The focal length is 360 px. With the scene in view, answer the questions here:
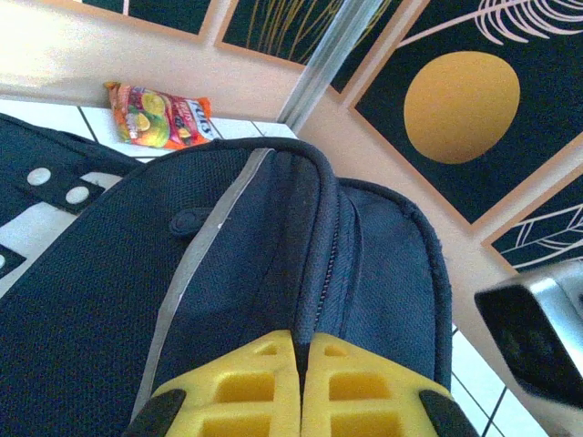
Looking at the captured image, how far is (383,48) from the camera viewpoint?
65.5cm

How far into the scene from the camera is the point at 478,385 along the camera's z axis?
49.6 cm

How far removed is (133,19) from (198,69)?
4.95 inches

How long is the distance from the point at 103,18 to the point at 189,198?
0.389 metres

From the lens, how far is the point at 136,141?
0.455 meters

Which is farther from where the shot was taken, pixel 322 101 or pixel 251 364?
pixel 322 101

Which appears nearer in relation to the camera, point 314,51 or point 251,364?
point 251,364

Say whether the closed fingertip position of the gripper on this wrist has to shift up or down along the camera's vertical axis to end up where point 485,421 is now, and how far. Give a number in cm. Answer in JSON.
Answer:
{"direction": "down", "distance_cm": 22.2}

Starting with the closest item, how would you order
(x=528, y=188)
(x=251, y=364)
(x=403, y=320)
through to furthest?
(x=251, y=364), (x=403, y=320), (x=528, y=188)

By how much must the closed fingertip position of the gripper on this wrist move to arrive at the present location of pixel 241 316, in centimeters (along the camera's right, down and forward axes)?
(-1.8, -0.1, 3.1)

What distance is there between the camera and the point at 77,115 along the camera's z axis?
1.471 ft

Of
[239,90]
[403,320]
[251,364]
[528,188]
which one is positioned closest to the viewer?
[251,364]

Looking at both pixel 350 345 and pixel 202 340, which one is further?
pixel 202 340

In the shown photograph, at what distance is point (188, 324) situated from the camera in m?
0.123

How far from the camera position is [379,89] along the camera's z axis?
2.189 feet

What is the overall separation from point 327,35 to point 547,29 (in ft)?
1.156

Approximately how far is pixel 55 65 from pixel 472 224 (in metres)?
0.639

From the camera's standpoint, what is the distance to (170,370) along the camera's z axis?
119 millimetres

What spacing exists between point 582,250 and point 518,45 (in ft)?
1.014

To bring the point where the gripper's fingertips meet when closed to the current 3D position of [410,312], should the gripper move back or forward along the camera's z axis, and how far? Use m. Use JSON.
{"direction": "forward", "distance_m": 0.025}

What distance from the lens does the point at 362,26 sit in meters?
0.666

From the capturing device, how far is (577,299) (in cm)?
10.8

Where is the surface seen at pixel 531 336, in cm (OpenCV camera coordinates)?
(8.6, 4.1, 12.8)

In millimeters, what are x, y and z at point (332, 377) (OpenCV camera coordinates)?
(8, 31, 70)

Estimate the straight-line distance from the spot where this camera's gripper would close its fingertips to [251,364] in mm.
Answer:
23

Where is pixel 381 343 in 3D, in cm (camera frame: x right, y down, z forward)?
(2.8, 3.7, 10.9)

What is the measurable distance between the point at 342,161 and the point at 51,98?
1.631 feet
